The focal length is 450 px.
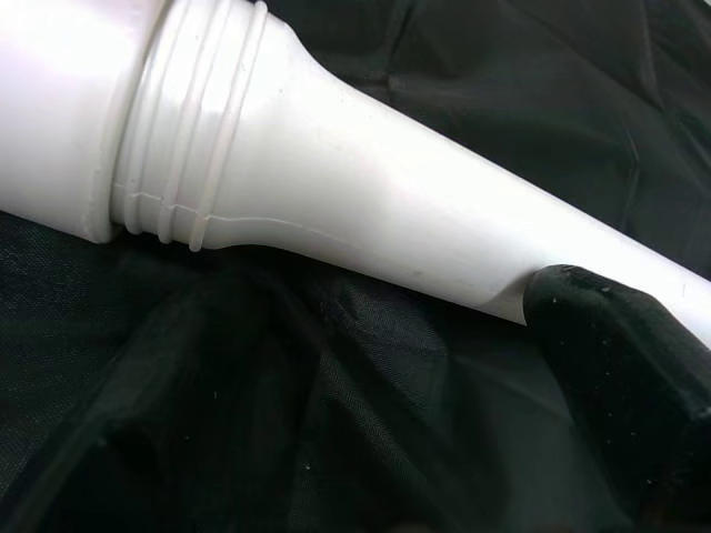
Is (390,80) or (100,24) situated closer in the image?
(100,24)

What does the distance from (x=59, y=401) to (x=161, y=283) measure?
2.8 cm

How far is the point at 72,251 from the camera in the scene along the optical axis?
0.293 ft

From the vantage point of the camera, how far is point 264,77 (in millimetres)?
71

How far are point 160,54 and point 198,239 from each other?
0.099ft

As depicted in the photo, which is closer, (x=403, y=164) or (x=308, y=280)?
(x=403, y=164)

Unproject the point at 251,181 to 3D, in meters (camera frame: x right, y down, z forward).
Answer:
(-0.018, -0.014, 0.075)

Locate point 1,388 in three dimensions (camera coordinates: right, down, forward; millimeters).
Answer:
(-64, 22, 81)

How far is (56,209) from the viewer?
0.071 meters

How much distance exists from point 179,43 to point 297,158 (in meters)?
0.024

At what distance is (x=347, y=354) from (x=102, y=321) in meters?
0.052

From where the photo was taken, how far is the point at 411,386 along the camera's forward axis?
11.0cm

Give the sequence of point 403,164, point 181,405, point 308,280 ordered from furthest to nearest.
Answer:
1. point 308,280
2. point 403,164
3. point 181,405

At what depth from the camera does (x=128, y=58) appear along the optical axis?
0.063 m

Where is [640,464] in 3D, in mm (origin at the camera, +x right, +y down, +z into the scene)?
(39, 28, 62)

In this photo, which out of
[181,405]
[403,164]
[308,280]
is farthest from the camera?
[308,280]

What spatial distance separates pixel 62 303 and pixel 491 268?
0.087 metres

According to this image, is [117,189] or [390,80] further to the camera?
[390,80]

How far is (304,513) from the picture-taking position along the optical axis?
95 millimetres

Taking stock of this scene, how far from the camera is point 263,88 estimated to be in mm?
71

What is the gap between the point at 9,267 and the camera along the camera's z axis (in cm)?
8.6

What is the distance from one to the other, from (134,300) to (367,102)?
0.198 feet

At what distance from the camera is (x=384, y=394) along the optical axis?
0.347 ft
